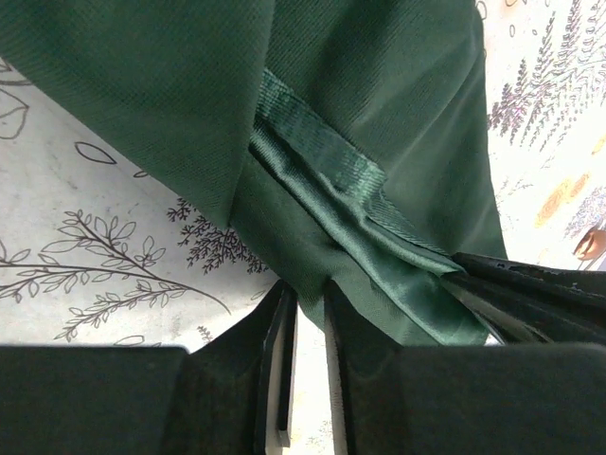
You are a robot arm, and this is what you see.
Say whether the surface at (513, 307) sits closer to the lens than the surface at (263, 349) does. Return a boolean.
False
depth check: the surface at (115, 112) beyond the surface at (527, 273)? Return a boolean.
False
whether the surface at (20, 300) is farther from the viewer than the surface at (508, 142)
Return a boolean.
False
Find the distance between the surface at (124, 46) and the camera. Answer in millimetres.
77
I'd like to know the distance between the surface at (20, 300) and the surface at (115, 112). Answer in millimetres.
49
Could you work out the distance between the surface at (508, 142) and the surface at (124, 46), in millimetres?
187
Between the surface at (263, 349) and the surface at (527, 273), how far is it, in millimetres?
106
